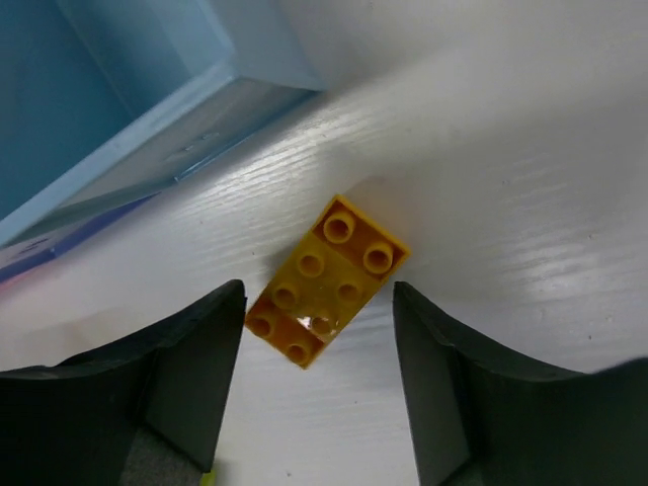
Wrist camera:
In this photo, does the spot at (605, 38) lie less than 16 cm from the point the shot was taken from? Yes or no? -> Yes.
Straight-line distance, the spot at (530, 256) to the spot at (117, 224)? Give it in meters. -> 0.164 m.
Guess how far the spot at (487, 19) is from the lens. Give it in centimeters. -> 11.9 cm.
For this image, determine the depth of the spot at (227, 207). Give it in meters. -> 0.156 m.
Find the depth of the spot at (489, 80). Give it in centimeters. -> 12.4 cm.
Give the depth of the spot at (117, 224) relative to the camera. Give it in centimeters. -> 16.9 cm.
